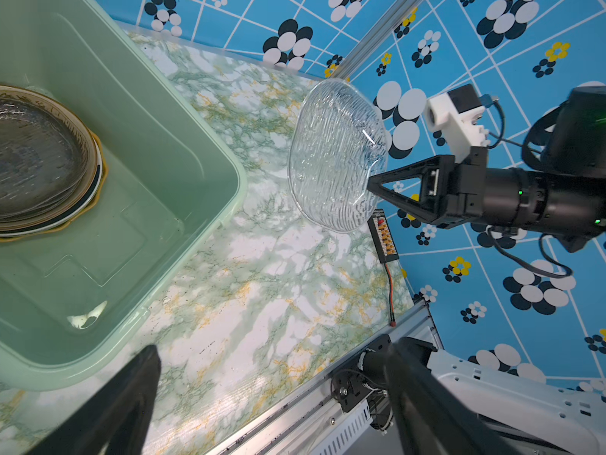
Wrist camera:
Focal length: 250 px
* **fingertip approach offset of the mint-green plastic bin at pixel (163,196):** 0.322 meters
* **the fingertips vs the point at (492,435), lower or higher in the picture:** higher
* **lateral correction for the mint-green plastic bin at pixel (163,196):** left
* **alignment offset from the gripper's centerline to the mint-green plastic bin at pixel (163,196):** 0.171 meters left / 0.076 meters down
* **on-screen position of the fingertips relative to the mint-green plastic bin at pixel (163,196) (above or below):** below
